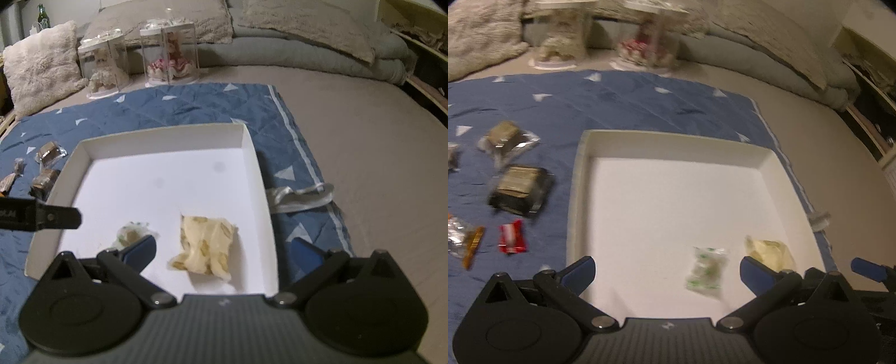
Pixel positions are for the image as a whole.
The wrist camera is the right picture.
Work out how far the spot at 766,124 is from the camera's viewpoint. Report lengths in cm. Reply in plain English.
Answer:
Along the camera's viewing axis, the spot at 766,124 is 55.4 cm out.
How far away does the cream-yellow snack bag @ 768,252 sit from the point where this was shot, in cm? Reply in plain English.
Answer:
The cream-yellow snack bag @ 768,252 sits 26.1 cm from the camera.
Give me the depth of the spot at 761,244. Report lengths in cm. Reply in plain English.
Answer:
In camera coordinates, the spot at 761,244 has a depth of 26.9 cm.
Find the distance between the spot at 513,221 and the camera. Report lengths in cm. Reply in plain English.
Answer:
The spot at 513,221 appears at a camera distance of 22.2 cm.
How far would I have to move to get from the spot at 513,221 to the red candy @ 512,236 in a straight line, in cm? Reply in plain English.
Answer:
Measured in 3D, the distance from the spot at 513,221 to the red candy @ 512,236 is 3.2 cm.
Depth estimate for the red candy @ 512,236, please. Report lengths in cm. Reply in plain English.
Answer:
From the viewpoint of this photo, the red candy @ 512,236 is 19.9 cm away.
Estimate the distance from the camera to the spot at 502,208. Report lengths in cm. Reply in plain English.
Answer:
The distance between the lens and the spot at 502,208 is 22.4 cm.
